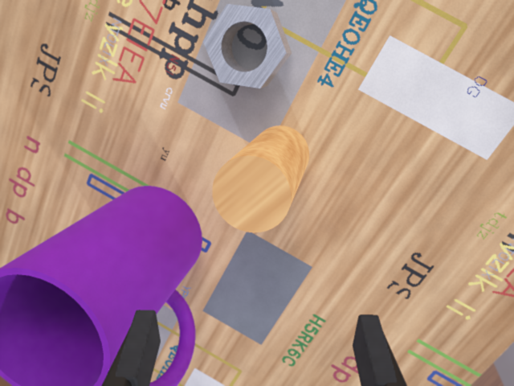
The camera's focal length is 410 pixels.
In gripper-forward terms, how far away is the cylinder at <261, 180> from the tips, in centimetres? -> roughly 5.7 centimetres
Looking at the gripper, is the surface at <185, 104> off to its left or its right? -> left
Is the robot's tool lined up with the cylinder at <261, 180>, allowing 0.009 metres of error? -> no
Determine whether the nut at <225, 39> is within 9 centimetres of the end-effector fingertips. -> no
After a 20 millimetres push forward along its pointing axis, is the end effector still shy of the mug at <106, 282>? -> yes
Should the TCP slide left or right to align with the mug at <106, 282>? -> left
